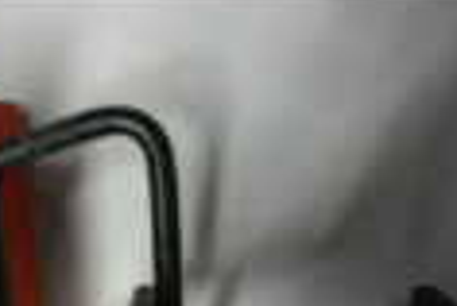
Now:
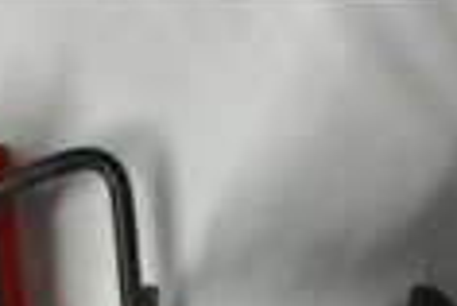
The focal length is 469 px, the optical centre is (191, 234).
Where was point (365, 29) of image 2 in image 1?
out of view
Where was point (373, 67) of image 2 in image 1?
out of view
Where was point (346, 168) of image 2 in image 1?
out of view
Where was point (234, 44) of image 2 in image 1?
out of view
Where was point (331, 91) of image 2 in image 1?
out of view
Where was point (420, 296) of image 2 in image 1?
on the gripper
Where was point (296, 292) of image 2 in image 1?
out of view
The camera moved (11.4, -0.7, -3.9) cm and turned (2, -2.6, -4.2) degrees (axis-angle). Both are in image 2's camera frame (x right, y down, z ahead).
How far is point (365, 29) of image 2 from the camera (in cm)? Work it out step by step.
Same point in image 1: out of view, so can't triangulate
Estimated depth ≈ 16.1 cm
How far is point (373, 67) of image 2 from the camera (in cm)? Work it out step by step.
Same point in image 1: out of view, so can't triangulate
Estimated depth ≈ 16.2 cm
